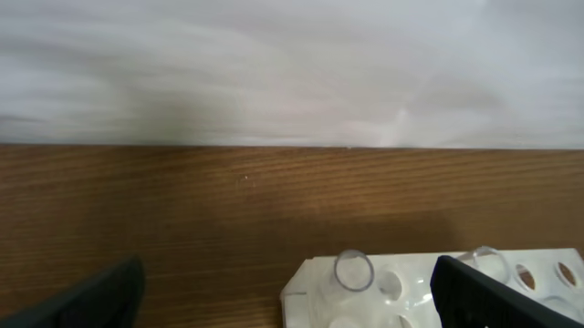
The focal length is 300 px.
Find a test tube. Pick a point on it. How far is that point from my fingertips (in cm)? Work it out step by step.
Where the fingertips would meet: pixel (286, 274), depth ≈ 9.6 cm
Test tube: pixel (485, 259), depth ≈ 17.6 cm
Ahead = object depth - fingertip depth = 17.6 - 9.6 = 8.0 cm
Right of the fingertips ≈ 12.0 cm
Down from the fingertips ≈ 2.1 cm
Total distance = sqrt(ahead^2 + right^2 + down^2) = sqrt(8.0^2 + 12.0^2 + 2.1^2) = 14.6 cm
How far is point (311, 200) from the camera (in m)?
0.281
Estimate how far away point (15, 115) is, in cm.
24.1
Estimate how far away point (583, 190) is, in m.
0.349
